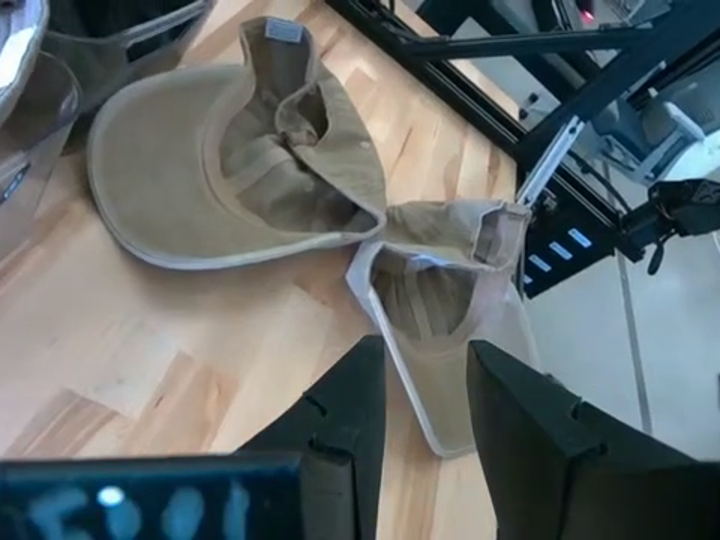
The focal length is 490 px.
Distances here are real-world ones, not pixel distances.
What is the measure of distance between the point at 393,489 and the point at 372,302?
0.482 ft

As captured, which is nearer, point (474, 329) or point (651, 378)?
point (474, 329)

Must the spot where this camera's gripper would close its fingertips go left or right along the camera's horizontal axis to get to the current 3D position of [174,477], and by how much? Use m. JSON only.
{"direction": "left", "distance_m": 0.030}

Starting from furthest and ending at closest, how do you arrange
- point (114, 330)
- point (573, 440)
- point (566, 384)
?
point (566, 384) → point (114, 330) → point (573, 440)

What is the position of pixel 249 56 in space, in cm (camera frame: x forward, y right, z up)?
(42.5, -9.4, 18.4)

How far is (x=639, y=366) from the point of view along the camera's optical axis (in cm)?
241.7

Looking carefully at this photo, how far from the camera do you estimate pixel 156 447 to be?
0.292 meters

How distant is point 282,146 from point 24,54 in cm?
22.7

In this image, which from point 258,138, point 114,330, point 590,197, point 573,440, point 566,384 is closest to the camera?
point 573,440

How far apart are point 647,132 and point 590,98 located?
2.295m

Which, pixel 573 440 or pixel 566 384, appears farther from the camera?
pixel 566 384

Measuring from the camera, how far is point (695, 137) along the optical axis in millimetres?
2287

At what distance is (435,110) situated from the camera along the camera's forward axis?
0.668m

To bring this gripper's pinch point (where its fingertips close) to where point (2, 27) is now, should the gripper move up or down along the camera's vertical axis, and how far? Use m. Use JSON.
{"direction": "up", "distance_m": 0.133}

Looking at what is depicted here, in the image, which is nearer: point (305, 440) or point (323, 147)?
point (305, 440)

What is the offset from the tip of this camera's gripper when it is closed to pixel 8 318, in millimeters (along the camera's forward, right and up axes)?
(173, -213, -7)

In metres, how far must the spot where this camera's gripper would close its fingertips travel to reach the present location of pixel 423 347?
0.334

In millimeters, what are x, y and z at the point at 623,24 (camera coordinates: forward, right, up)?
(593, 333, 310)

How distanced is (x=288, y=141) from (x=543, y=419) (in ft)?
1.317

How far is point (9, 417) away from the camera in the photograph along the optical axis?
259mm

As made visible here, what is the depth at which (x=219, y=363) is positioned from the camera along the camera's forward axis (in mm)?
343

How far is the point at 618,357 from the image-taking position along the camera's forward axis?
2341mm

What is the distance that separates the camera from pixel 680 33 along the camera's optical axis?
1.851ft

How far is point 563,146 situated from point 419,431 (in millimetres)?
470

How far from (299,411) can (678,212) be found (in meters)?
0.799

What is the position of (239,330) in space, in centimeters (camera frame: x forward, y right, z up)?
(36.5, -8.9, -4.5)

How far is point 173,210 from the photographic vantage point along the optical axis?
0.377 meters
